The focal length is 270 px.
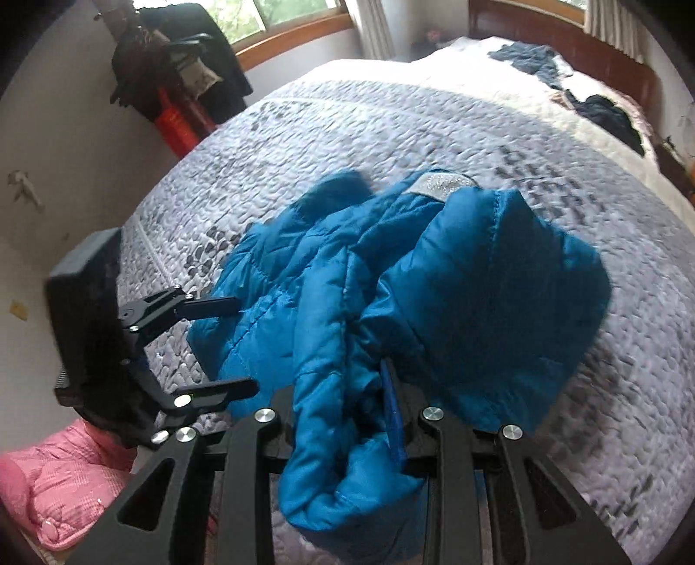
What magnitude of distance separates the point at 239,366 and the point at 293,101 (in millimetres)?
626

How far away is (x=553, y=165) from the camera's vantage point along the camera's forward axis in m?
0.28

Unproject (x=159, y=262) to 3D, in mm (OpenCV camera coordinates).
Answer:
(-329, -60, 381)

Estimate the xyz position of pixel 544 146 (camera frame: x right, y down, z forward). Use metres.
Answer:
(0.328, -0.251, 0.301)

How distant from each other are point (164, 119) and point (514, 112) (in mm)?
1243

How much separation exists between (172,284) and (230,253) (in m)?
0.12

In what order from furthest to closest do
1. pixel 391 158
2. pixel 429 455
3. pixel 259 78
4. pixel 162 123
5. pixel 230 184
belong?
pixel 259 78
pixel 162 123
pixel 230 184
pixel 391 158
pixel 429 455

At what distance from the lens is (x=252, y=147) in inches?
18.00

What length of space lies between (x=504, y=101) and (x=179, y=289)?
2.181 feet

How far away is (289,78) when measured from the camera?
1231mm

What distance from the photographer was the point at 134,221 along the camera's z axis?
492mm

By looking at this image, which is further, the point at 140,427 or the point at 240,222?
the point at 240,222

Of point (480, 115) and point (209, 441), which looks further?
point (480, 115)

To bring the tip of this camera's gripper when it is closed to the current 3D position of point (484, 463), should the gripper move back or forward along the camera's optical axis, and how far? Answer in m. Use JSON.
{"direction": "back", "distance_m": 0.063}

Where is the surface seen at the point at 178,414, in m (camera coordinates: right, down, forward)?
(-0.107, 0.075, 0.132)

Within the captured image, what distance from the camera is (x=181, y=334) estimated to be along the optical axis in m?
0.30

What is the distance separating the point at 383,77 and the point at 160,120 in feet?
3.14

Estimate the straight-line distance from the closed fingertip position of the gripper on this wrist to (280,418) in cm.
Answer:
5.2

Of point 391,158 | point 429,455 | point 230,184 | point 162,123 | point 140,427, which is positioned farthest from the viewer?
point 162,123

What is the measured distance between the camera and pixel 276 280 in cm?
25.5

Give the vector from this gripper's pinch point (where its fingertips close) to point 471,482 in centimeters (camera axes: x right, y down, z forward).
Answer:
(3.1, 1.2, -7.8)

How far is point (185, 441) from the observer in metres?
0.06

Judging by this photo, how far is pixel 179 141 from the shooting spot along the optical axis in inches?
33.82

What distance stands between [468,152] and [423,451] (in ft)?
1.29

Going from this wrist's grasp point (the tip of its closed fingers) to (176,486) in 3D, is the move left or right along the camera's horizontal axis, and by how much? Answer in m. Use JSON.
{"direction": "left", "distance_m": 0.045}

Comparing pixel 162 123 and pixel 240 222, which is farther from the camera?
pixel 162 123

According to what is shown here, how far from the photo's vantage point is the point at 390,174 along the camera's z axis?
0.33 meters
